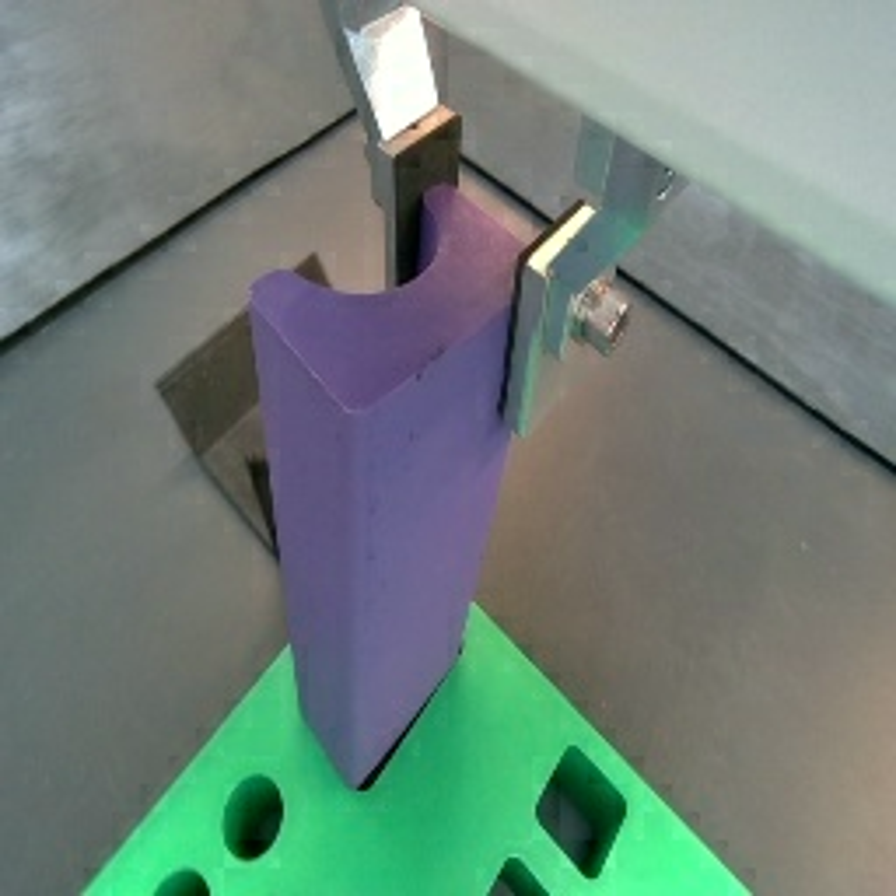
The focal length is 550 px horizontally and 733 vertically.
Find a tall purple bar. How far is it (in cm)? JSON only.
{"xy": [386, 435], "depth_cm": 11.4}
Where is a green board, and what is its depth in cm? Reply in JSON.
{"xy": [463, 803], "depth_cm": 20.5}
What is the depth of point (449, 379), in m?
0.125
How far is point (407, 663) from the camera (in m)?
0.188
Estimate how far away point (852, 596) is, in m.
0.302
